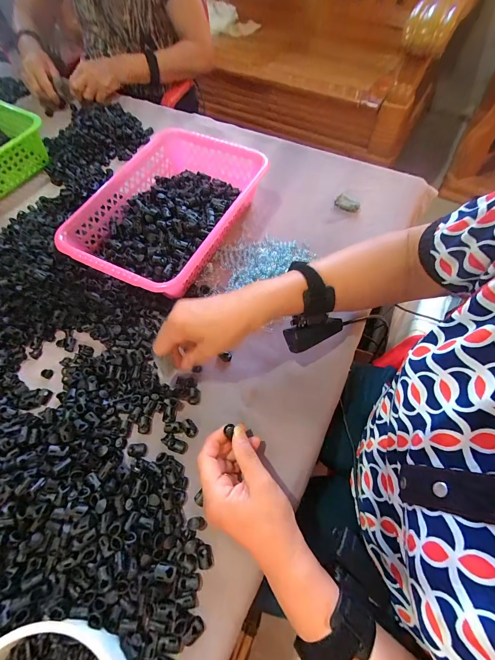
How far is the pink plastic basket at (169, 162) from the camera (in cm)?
47.9
